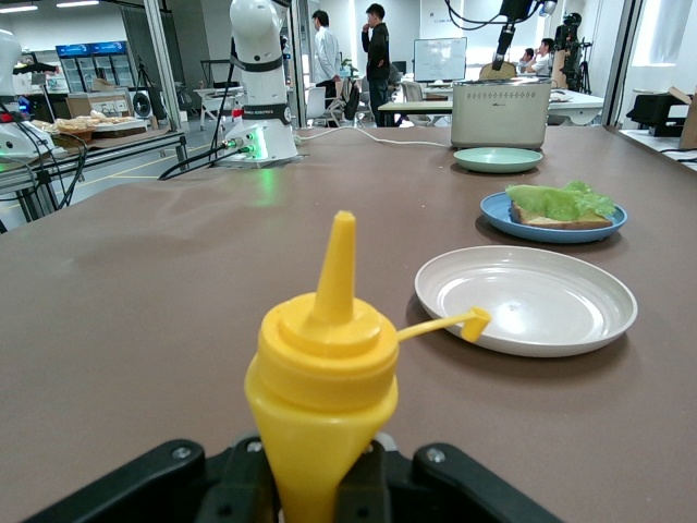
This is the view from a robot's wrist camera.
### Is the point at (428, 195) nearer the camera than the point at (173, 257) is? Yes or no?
No

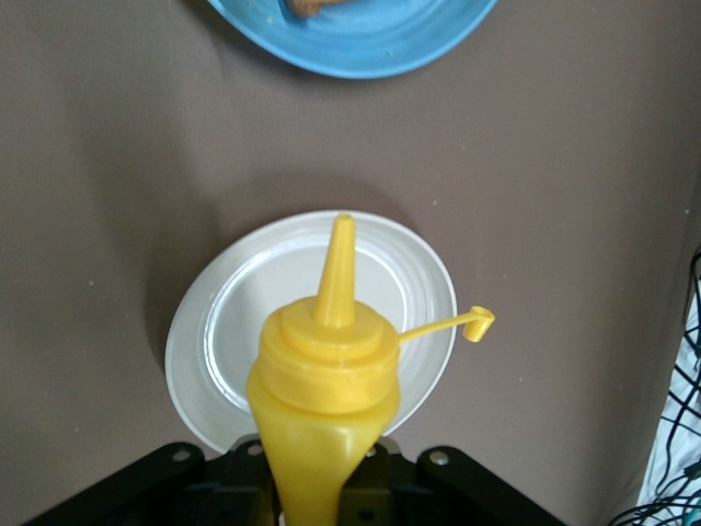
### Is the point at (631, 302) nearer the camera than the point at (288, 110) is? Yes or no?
No

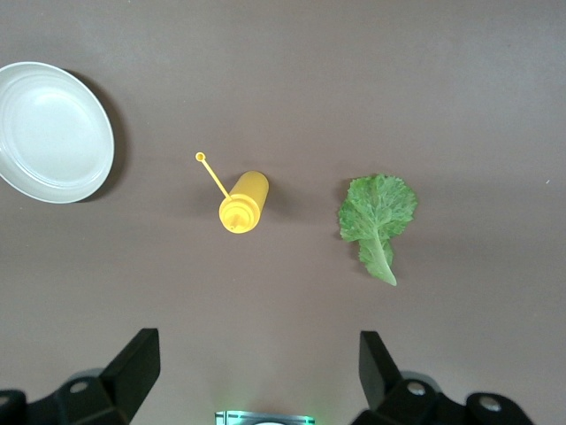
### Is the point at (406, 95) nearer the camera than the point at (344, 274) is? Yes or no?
Yes

